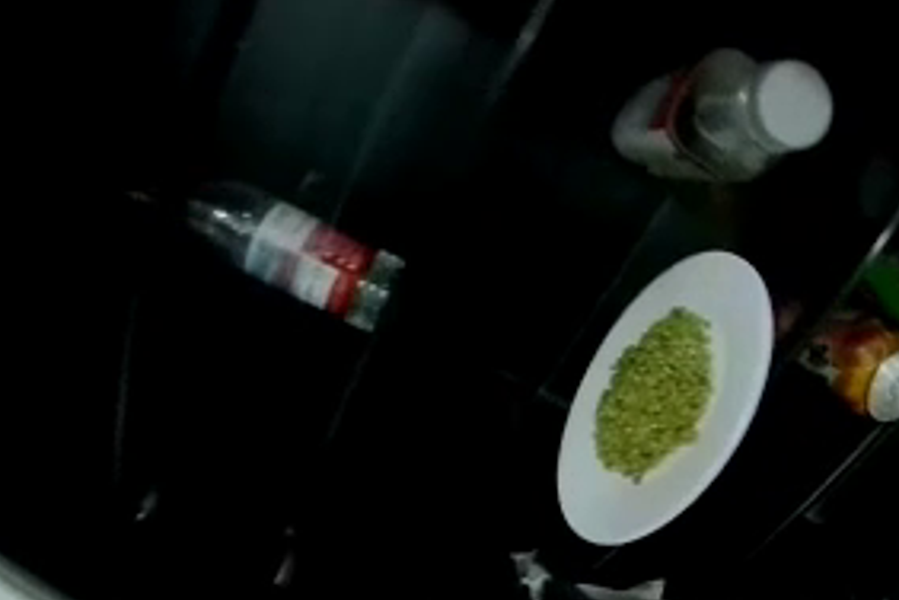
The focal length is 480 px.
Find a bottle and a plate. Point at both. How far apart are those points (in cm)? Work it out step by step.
Bottle: pixel (272, 240), depth ≈ 33.5 cm
Plate: pixel (607, 505), depth ≈ 21.3 cm
Offset across the image ≈ 25.8 cm
Depth offset = 33.5 − 21.3 = 12.2 cm
Total distance = √(offset across the image² + depth offset²) = √(25.8² + 12.2²) = 28.5 cm
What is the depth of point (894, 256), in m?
0.251
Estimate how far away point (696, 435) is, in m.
0.184
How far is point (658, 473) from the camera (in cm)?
19.5
